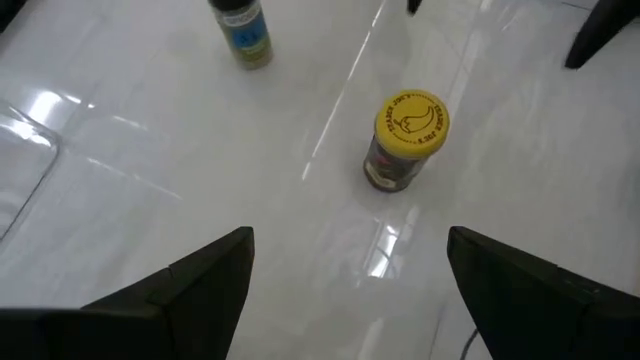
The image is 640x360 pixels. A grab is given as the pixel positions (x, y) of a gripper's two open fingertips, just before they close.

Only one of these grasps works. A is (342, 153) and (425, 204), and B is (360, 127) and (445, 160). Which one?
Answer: B

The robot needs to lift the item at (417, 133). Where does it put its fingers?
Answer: [[363, 117], [447, 159]]

